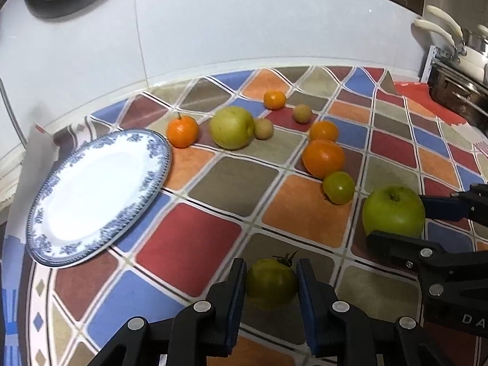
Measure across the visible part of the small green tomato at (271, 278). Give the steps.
Physical size ≈ 2.7 cm
Endpoints: (271, 257), (271, 309)
Apparent size = 309 - 257 = 52 px
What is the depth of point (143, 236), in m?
0.168
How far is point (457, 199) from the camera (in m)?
0.124
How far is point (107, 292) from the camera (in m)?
0.133
